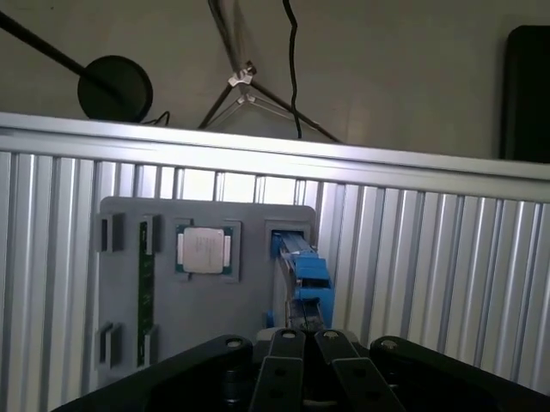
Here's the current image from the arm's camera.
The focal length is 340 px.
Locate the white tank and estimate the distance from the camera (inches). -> not in the image
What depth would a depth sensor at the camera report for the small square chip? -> 12.4 inches
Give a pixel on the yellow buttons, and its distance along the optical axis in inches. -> no yellow buttons in view
